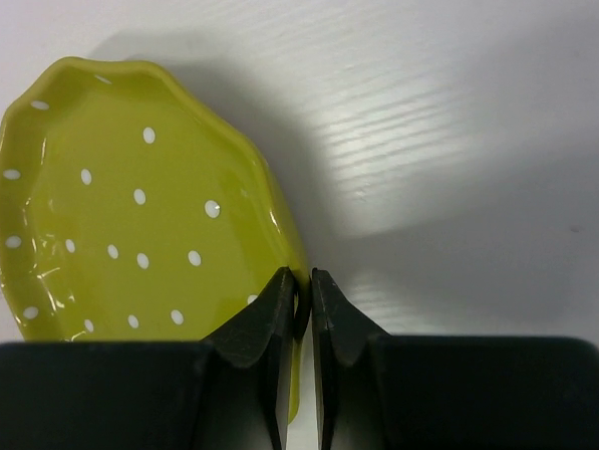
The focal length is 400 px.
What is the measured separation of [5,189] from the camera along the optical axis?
0.692 feet

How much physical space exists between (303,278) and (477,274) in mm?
63

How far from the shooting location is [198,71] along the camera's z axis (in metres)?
0.166

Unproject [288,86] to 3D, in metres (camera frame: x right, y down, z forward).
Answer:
(-0.004, -0.053, 0.152)

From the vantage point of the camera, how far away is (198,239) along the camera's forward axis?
172mm

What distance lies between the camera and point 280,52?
0.150 metres

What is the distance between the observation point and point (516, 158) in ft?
0.420

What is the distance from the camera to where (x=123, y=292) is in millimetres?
202

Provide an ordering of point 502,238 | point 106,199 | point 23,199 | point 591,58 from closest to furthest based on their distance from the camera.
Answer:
point 591,58 < point 502,238 < point 106,199 < point 23,199

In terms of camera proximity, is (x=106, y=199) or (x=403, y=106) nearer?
(x=403, y=106)

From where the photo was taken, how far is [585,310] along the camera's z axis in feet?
0.428

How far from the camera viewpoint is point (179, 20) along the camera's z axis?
0.164 m

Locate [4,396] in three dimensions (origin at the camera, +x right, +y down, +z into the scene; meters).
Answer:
(-0.024, 0.014, 0.032)

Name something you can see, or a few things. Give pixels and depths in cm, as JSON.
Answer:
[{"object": "yellow-green plate", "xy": [134, 213], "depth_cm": 18.5}]

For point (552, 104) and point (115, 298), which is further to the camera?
point (115, 298)

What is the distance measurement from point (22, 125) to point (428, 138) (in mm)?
189

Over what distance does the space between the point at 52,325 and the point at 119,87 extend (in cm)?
15.0

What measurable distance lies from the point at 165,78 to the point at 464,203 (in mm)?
117
